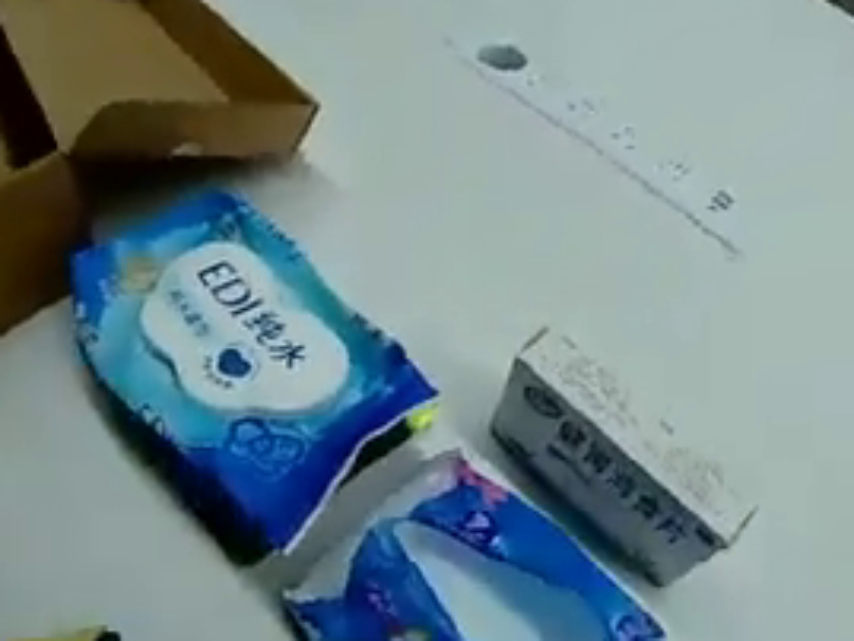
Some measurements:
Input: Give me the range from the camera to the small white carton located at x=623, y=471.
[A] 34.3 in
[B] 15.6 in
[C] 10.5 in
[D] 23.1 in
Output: C
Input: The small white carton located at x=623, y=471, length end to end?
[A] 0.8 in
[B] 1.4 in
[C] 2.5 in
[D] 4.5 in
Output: D
